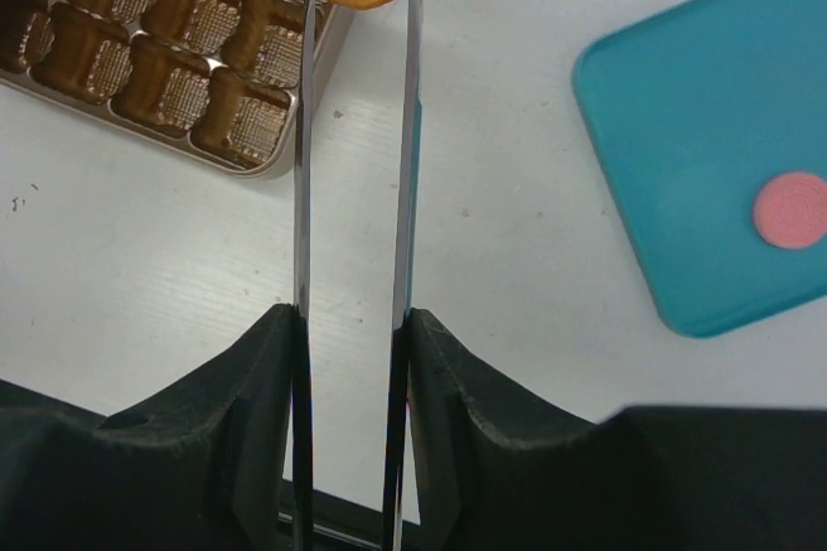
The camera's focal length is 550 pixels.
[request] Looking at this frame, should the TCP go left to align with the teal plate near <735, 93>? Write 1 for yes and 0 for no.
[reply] 0
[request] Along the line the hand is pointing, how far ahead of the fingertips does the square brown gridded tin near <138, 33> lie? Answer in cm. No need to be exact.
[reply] Something like 20 cm.
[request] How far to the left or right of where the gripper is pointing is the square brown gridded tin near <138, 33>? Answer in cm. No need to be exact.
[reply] It's 12 cm to the left.
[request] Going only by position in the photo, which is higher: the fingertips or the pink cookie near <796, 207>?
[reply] The pink cookie near <796, 207> is higher in the photo.
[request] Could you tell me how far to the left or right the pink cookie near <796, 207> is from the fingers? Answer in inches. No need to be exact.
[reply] Roughly 10 in to the right for the pink cookie near <796, 207>.
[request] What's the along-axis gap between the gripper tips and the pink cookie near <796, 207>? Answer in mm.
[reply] 135 mm more.
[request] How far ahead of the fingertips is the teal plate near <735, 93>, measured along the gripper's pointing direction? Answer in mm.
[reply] Estimated 185 mm.
